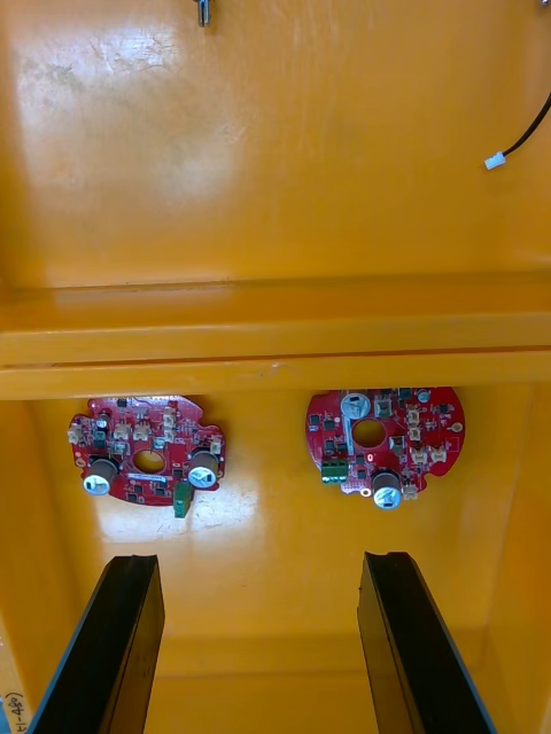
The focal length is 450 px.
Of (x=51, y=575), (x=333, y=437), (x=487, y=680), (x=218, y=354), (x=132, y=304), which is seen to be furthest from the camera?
(x=487, y=680)

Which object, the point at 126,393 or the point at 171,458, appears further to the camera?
the point at 171,458

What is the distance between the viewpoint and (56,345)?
189 mm

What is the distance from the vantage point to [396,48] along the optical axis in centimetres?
20.6

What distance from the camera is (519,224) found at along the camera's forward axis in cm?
23.3

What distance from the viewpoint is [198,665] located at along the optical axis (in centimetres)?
34.4

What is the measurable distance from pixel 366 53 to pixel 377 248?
0.295ft

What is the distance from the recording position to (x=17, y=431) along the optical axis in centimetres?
25.7

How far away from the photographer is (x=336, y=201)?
23.0 centimetres

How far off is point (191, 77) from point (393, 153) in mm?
103

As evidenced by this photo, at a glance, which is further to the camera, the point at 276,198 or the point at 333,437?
the point at 333,437

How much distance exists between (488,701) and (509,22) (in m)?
0.433

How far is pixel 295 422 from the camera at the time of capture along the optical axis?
0.273 metres

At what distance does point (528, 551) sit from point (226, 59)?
0.326 meters

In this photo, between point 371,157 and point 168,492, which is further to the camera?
point 168,492

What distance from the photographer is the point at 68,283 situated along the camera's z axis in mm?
244

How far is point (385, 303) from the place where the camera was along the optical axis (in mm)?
202

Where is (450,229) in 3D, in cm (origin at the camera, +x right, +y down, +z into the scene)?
(9.7, -6.6, 23.4)

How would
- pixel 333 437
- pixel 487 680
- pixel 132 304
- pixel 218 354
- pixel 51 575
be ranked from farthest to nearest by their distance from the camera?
1. pixel 487 680
2. pixel 51 575
3. pixel 333 437
4. pixel 132 304
5. pixel 218 354

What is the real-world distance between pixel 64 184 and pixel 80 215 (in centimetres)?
1.6

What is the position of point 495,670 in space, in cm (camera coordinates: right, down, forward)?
(16.8, 23.0, 32.5)

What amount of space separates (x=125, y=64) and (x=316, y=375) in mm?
169

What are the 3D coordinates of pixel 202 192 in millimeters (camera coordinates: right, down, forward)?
(-31, -83, 228)
